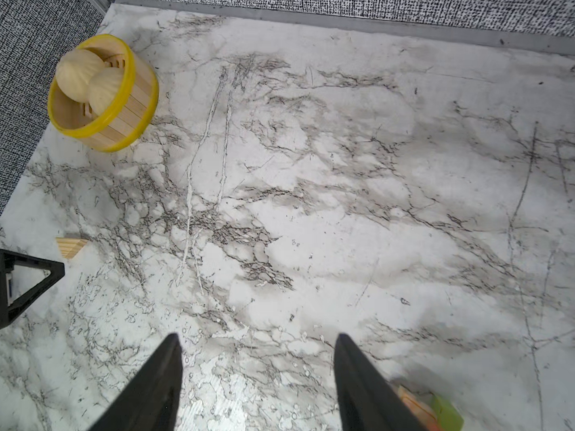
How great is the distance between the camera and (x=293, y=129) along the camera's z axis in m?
0.35

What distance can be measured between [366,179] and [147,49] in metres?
0.43

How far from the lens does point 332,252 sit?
31.2 centimetres

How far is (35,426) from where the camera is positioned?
0.35m

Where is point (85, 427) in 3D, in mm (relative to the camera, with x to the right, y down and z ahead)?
(-259, 254, 338)

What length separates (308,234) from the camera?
0.32 metres

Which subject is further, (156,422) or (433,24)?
(433,24)

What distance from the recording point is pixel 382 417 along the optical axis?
0.216 feet

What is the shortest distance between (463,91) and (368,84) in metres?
0.10

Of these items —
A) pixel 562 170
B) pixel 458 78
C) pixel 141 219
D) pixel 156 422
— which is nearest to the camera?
pixel 156 422

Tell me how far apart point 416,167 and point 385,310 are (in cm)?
14.6

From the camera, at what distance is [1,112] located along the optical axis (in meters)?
0.45

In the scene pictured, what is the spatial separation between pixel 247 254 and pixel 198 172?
0.13 meters

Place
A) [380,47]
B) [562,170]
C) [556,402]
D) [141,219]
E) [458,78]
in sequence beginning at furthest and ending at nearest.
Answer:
1. [141,219]
2. [380,47]
3. [458,78]
4. [562,170]
5. [556,402]

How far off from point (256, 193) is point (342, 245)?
0.398 ft

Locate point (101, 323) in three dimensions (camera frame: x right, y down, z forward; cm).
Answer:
(-26.0, 14.0, 36.2)

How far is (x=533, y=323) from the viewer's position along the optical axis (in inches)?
10.46

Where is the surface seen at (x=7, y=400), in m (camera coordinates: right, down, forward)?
(-0.409, 0.255, 0.373)

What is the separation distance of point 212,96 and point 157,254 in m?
0.23

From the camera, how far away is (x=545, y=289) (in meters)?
0.27

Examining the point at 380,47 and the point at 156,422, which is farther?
the point at 380,47

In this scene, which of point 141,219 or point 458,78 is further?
point 141,219

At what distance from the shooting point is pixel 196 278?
34.2 cm
